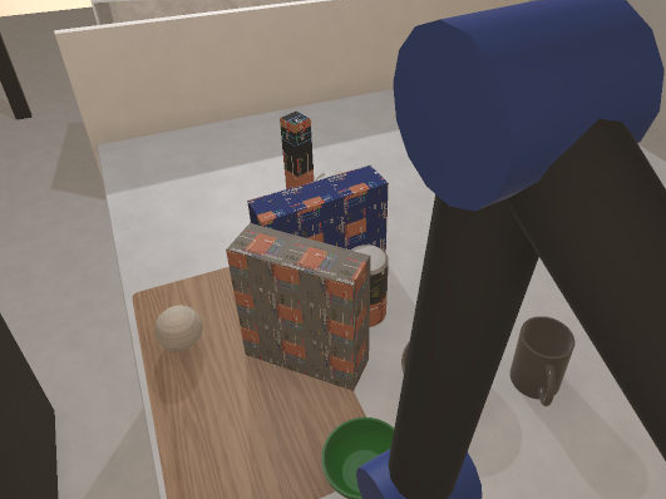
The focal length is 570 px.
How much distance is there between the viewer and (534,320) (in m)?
0.798

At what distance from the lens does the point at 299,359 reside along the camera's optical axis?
0.835 meters

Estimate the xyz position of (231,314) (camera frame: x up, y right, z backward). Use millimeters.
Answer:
(-101, -160, -948)

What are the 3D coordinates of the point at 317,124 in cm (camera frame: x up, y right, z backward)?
(30.8, -3.6, -140.1)

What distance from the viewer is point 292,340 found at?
0.812 meters

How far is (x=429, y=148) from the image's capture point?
0.252 metres

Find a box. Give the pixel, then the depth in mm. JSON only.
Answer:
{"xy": [302, 304], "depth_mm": 751}

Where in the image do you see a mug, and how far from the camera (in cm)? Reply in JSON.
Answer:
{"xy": [537, 366], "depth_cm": 76.3}

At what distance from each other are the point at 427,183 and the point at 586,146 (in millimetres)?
74

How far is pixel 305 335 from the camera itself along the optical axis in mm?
792

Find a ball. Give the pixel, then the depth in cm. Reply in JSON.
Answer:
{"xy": [178, 327], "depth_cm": 85.4}

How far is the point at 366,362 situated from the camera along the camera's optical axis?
861 millimetres

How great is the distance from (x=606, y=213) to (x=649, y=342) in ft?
0.186

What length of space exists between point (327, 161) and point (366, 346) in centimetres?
56.0

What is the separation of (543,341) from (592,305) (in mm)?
631

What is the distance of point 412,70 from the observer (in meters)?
0.243

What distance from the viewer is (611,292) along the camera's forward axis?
22.8cm
